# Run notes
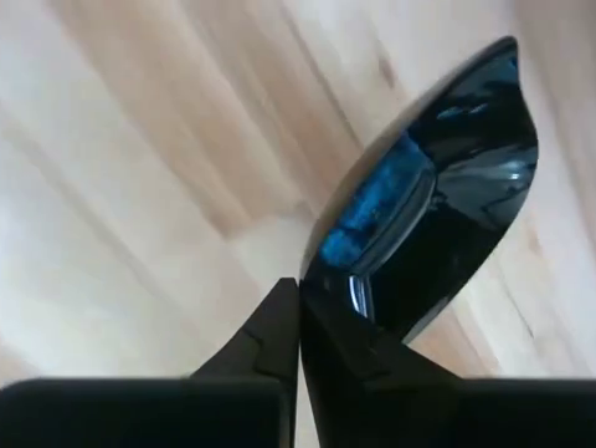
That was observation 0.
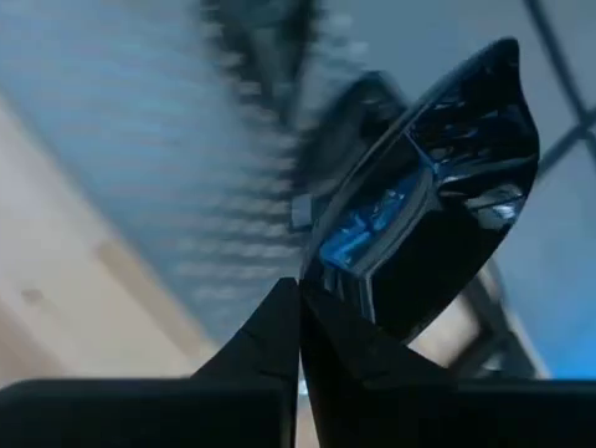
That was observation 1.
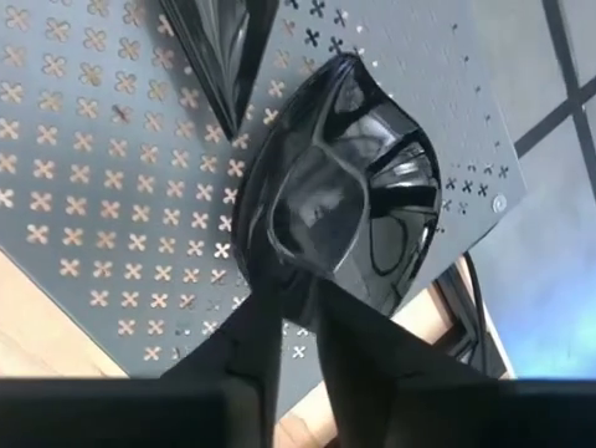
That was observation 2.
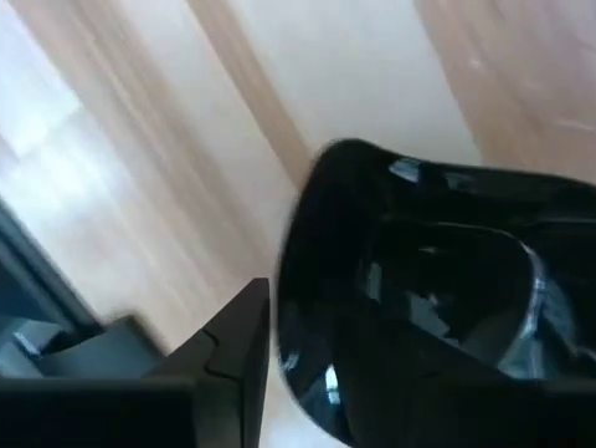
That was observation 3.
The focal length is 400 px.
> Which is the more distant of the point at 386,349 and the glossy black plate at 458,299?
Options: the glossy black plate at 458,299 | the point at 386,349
the glossy black plate at 458,299
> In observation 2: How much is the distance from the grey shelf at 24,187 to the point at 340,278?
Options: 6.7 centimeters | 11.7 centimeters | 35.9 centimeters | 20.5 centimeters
11.7 centimeters
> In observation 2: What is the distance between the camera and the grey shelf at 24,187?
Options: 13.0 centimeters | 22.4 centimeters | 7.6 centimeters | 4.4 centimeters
13.0 centimeters
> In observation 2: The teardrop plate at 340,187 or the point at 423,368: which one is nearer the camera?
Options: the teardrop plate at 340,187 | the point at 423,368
the point at 423,368
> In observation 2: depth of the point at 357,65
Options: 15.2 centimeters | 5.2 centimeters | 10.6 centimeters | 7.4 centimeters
15.2 centimeters
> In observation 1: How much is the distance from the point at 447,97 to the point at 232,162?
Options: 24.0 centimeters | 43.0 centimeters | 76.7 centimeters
24.0 centimeters
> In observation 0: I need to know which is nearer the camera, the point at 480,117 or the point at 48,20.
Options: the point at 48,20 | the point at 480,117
the point at 480,117
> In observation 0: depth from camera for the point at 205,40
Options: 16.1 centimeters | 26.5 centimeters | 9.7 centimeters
16.1 centimeters
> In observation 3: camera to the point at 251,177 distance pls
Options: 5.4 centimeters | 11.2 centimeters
11.2 centimeters
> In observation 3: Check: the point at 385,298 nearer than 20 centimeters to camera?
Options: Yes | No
Yes
